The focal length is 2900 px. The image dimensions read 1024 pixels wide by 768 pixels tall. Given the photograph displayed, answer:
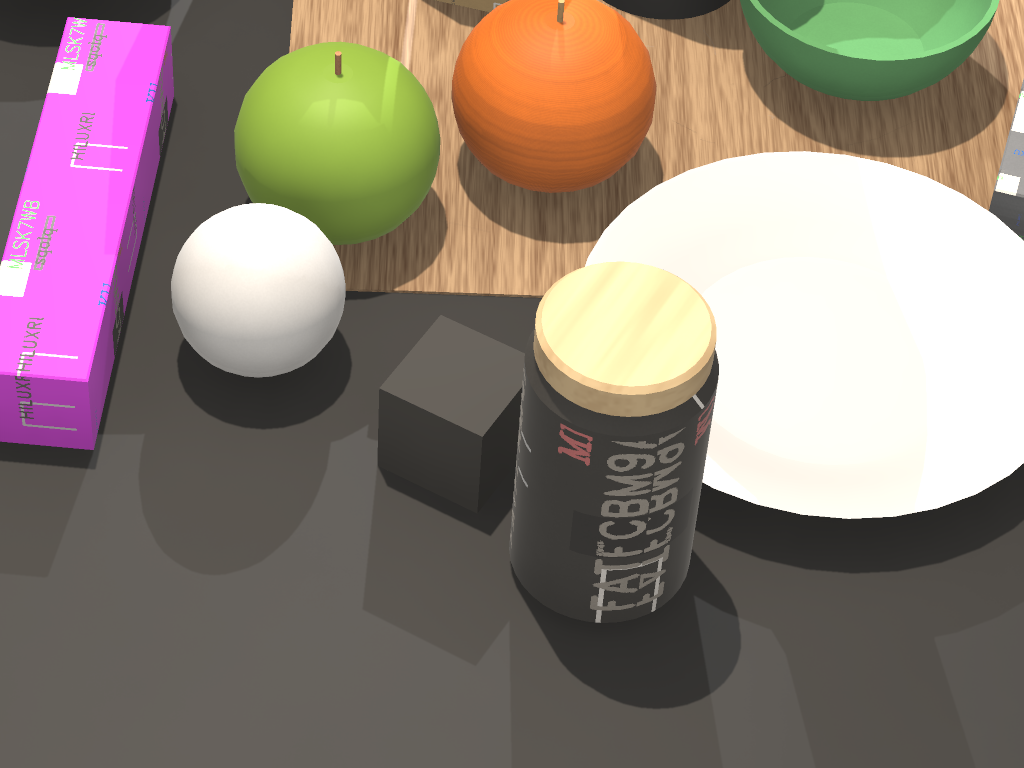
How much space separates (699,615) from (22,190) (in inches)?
12.31

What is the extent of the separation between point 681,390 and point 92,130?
310 mm

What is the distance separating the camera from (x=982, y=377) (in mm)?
1132

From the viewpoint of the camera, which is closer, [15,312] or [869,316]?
[15,312]

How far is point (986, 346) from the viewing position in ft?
3.746

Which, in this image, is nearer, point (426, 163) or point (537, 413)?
point (537, 413)

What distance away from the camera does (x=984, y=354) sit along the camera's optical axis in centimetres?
114.0

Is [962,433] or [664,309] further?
[962,433]

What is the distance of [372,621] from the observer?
3.440ft

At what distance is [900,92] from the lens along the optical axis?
1.217 m

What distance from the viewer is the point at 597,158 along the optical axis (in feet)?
3.803

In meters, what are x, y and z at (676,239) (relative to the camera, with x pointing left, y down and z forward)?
(-0.066, -0.058, 1.165)

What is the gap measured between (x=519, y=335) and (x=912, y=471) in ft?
0.543

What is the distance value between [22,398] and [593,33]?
0.270m

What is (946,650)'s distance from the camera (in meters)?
1.053

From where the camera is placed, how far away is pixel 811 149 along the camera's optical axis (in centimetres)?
122.5

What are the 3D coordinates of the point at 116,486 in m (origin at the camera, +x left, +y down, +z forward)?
(0.148, 0.038, 1.084)
